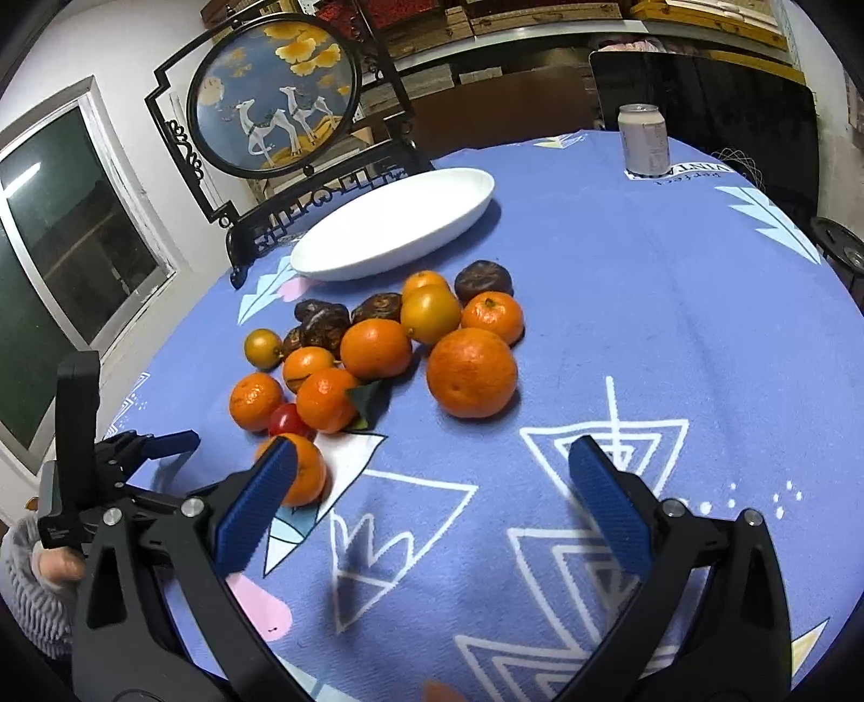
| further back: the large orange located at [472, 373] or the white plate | white plate |
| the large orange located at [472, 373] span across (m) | 0.044 |
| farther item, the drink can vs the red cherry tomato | drink can |
